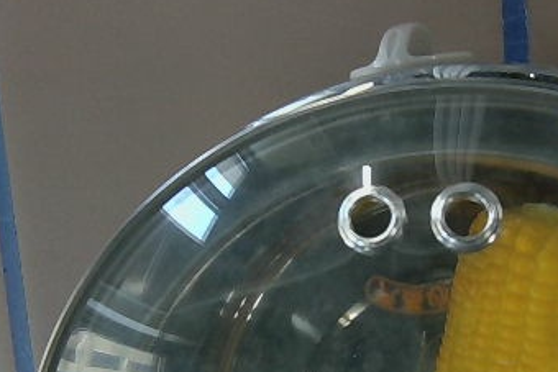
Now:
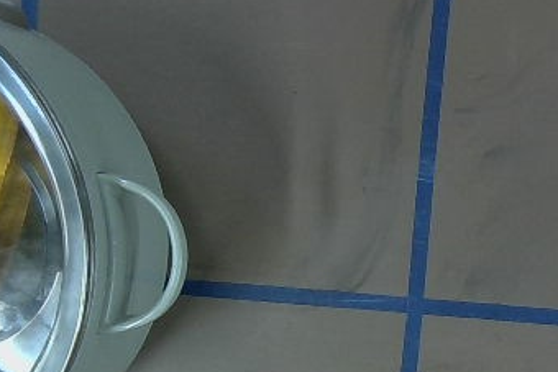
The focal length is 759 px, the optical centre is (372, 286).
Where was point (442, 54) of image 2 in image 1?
out of view
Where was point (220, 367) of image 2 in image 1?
out of view
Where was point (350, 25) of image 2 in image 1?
out of view
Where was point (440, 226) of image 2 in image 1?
out of view
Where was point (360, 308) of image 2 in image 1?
out of view
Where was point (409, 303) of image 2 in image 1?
out of view
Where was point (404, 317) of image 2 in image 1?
out of view
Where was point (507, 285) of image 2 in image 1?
out of view
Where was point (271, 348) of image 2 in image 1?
out of view
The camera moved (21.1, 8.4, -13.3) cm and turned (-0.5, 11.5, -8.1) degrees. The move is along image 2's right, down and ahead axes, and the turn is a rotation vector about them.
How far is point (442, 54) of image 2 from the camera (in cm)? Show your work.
Match in image 1: out of view, so can't triangulate
Depth ≈ 44.7 cm
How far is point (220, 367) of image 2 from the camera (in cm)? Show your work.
Match in image 1: out of view, so can't triangulate
Depth ≈ 47.1 cm
